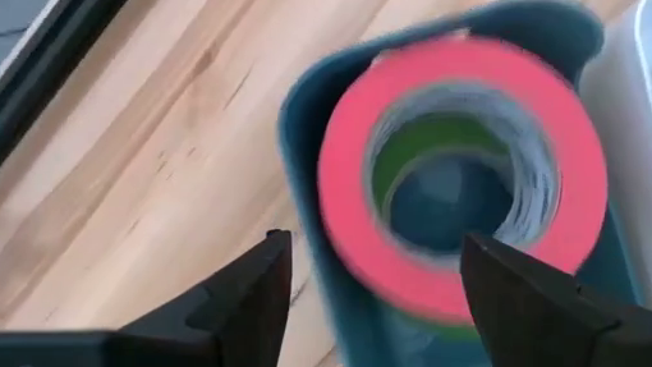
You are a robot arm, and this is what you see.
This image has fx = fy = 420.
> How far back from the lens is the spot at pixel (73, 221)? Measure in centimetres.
27.3 centimetres
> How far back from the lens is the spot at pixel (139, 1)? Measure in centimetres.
26.7 centimetres
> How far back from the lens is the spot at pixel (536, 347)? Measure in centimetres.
7.2 centimetres
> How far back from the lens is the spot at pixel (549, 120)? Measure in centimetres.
16.8 centimetres
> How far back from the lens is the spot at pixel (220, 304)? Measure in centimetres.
6.7 centimetres
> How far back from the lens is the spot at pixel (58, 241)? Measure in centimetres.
27.4 centimetres
